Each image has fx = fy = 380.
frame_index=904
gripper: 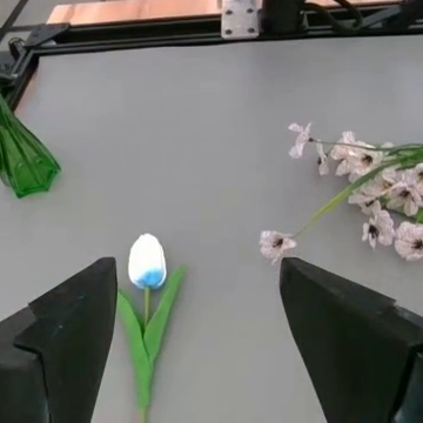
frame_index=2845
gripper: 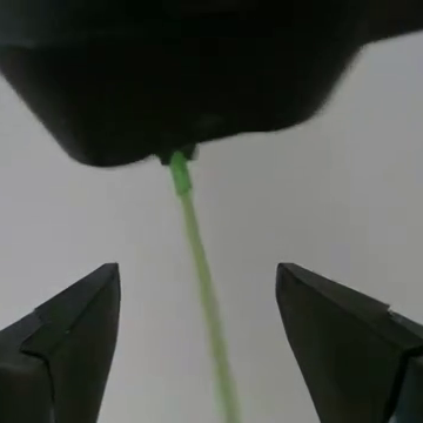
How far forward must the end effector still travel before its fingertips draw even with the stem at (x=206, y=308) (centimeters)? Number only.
16.2
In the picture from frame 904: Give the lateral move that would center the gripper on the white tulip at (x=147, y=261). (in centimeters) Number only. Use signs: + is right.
-2.6
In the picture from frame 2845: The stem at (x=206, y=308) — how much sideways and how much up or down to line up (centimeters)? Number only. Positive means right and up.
(+2.2, -11.7)
